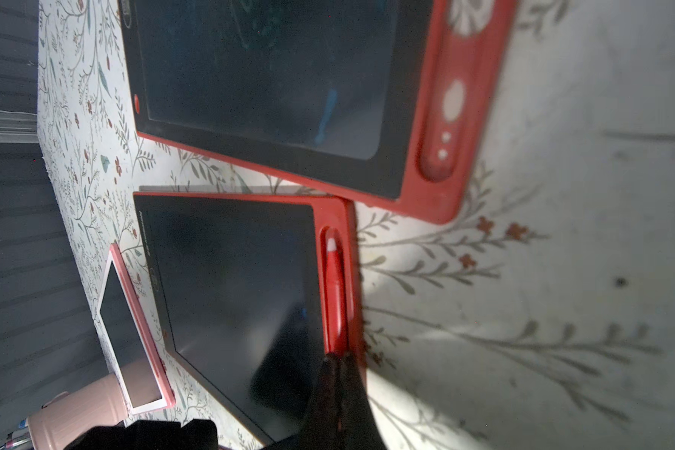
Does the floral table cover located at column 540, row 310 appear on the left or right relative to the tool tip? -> right
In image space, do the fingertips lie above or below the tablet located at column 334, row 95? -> below
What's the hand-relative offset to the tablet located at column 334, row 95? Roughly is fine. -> left by 0 centimetres, up by 9 centimetres, forward by 2 centimetres
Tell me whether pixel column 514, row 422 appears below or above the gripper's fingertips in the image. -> below
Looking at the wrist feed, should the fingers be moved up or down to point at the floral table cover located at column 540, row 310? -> up
